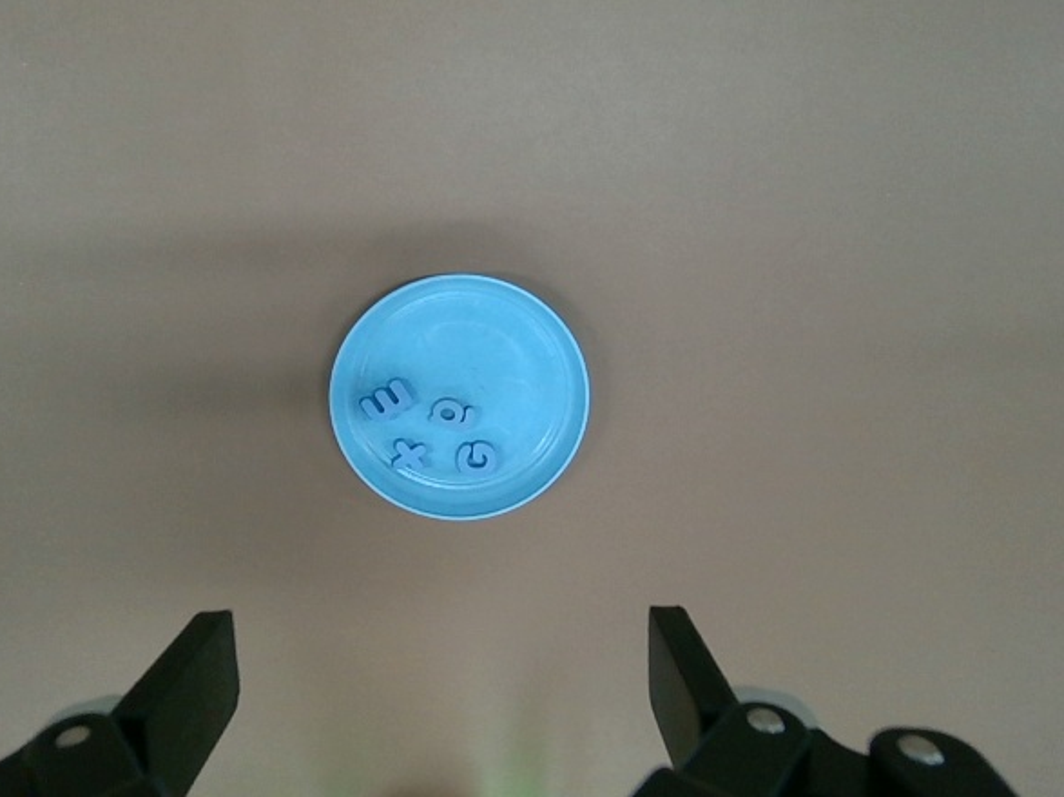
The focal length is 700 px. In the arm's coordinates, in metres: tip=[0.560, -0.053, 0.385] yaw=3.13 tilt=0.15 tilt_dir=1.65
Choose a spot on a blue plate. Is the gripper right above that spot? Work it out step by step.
Blue plate: at (468, 336)
Going straight down, the gripper lands at: (460, 309)
Offset right in the image: about 0.005 m
Offset up in the image: about -0.022 m
Image right, in the arm's axes = (cos(yaw), sin(yaw)) = (cos(3.13), sin(3.13)) = (-1.000, 0.012)
Image up, in the arm's axes = (-sin(yaw), cos(yaw)) = (-0.012, -1.000)
Move = offset right * image right + offset up * image up = 0.005 * (-1.000, 0.012) + (-0.022) * (-0.012, -1.000) = (-0.005, 0.022) m
New position = tip + move = (0.560, -0.053) + (-0.005, 0.022) = (0.555, -0.031) m
Distance to move = sqrt((-0.005)^2 + 0.022^2) = 0.023 m
Lined up (within 0.02 m)? 0.023 >= 0.02, so no
